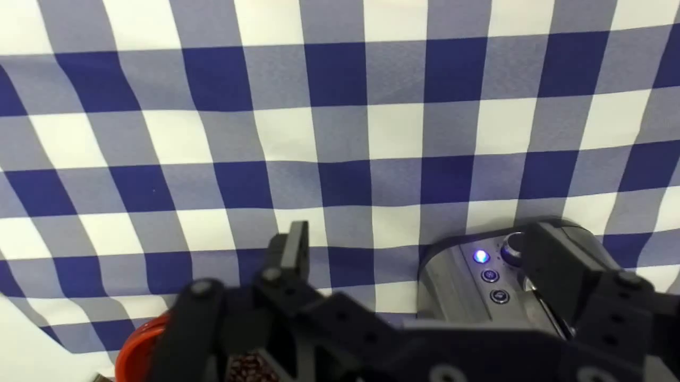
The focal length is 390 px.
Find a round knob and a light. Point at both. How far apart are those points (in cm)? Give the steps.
Round knob: pixel (513, 242), depth ≈ 29.2 cm
Light: pixel (480, 256), depth ≈ 30.0 cm
Gap across the image ≈ 2.5 cm
Depth gap = 30.0 - 29.2 = 0.8 cm
Straight-line distance = √(gap across the image² + depth gap²) = √(2.5² + 0.8²) = 2.6 cm
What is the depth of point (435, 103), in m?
0.279
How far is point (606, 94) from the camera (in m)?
0.277
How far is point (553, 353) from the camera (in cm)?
8.8
